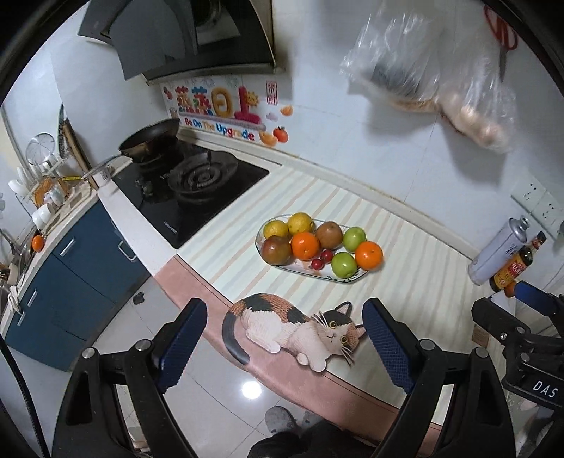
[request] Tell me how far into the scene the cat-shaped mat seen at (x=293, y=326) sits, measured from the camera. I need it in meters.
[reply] Around 0.419 meters
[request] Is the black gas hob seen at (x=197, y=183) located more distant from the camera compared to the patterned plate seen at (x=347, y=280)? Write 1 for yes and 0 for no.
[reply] 1
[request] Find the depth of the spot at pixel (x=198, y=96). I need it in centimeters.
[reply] Around 74.7 centimeters
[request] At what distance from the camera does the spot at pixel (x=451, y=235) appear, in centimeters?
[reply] Around 50.0 centimeters
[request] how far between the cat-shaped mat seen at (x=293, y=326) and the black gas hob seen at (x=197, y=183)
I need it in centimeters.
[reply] Around 53.8 centimeters
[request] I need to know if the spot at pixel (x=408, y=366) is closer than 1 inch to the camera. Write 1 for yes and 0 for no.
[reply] 0
